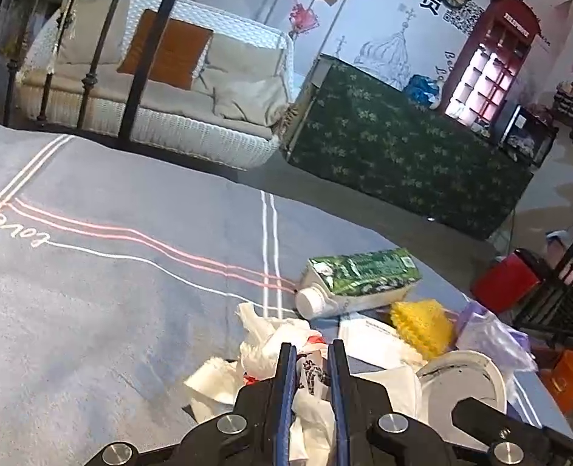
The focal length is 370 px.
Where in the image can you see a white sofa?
(164, 93)

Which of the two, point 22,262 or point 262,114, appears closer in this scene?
point 22,262

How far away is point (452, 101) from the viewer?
251.7 cm

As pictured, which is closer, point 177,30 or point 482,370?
point 482,370

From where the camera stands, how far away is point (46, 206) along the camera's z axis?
311 mm

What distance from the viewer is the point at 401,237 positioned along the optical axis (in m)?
2.027

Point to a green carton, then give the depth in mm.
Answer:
(360,276), 341 mm

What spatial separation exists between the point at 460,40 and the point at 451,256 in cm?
166.3

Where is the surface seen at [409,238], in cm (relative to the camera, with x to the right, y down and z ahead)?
(70.6, 2.7, 207.7)

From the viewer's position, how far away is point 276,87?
1498 millimetres

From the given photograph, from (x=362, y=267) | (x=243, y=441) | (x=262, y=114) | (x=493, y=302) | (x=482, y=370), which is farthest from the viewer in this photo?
(x=493, y=302)

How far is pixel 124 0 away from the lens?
138.6cm

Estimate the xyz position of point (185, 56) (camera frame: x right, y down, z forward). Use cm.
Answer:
(-47.3, -81.5, 154.8)

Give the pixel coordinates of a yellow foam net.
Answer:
(420, 325)

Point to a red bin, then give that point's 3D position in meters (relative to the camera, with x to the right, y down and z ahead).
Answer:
(505, 276), at (1.095, 0.203, 1.632)

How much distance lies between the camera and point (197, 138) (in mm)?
1284

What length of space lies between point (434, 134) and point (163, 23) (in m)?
2.044

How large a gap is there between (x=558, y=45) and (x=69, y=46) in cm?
358.7

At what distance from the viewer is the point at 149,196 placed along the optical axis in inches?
16.07

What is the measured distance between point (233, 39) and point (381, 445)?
71.55 inches

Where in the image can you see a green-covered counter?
(401,153)

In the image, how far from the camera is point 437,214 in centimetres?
257.7
